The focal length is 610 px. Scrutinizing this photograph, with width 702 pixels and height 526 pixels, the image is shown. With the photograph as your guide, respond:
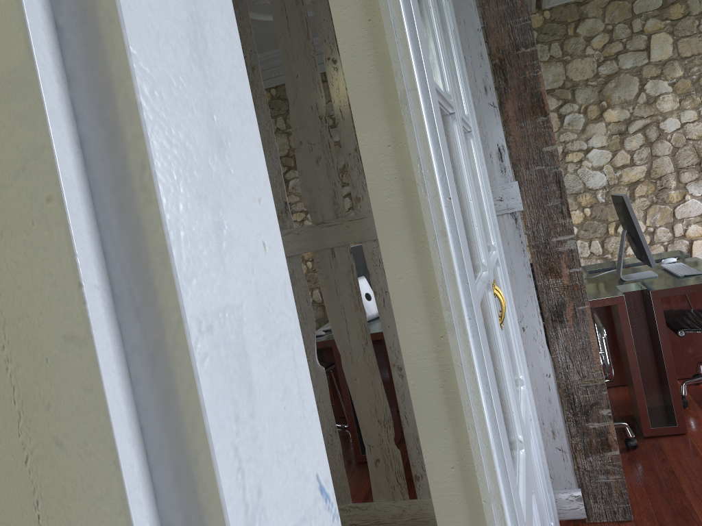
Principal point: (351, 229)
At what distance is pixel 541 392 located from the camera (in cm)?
244

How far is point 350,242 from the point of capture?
2.61 meters

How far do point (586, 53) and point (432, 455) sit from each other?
185 inches

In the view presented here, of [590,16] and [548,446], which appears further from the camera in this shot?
[590,16]

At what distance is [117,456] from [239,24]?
272 cm

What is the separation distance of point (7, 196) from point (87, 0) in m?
0.07

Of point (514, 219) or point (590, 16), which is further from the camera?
point (590, 16)

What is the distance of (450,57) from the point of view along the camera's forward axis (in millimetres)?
1928

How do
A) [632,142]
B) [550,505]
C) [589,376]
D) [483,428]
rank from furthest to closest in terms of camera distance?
1. [632,142]
2. [589,376]
3. [550,505]
4. [483,428]

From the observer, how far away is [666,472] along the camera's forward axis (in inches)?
106

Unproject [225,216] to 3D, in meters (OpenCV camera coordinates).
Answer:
(-0.05, -0.01, 0.24)

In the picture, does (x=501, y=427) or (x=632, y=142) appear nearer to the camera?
(x=501, y=427)

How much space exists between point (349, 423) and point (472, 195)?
2.34 m

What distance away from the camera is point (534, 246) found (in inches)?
94.7

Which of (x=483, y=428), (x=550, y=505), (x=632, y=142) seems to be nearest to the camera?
(x=483, y=428)

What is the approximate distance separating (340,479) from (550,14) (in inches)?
161

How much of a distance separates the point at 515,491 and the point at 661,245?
176 inches

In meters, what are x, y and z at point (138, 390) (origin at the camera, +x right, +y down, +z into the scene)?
(-0.07, 0.06, 0.21)

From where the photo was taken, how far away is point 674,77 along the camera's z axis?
4.80 m

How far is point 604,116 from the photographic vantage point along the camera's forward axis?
4.95 meters

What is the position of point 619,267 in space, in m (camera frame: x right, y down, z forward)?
(1.53, 0.22, 3.47)

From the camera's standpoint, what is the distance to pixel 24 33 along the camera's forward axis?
7.7 inches

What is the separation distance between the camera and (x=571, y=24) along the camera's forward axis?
4.97 metres
